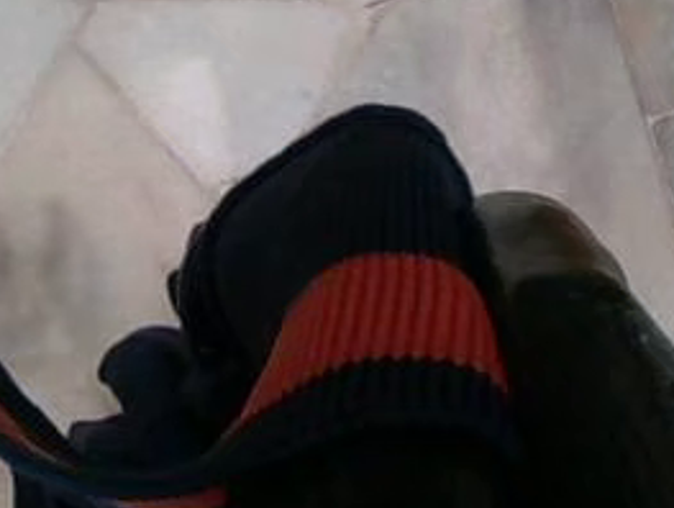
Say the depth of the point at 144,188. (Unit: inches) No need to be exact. 27 inches
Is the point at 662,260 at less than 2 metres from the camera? Yes
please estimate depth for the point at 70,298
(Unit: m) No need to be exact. 0.66 metres
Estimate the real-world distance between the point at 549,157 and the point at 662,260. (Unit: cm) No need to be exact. 10 centimetres
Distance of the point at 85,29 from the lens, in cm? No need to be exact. 68 centimetres
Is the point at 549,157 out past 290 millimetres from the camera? Yes
